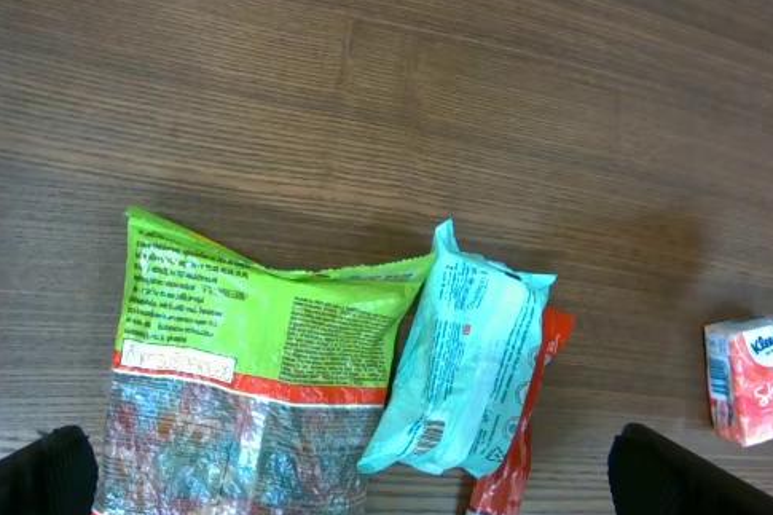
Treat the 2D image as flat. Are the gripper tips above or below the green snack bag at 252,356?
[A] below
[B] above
A
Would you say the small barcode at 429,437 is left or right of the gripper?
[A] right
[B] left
A
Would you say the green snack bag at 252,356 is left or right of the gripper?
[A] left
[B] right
A
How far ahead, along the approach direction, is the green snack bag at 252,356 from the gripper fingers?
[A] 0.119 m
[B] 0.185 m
A
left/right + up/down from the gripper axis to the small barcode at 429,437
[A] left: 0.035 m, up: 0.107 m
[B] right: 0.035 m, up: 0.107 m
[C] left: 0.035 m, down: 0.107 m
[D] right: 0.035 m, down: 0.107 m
D
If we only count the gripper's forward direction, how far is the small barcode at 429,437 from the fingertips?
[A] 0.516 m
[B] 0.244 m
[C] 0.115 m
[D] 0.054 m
C
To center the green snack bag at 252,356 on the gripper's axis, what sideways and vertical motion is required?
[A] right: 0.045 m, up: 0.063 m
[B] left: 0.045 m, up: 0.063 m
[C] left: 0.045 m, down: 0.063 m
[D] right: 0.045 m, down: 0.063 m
C
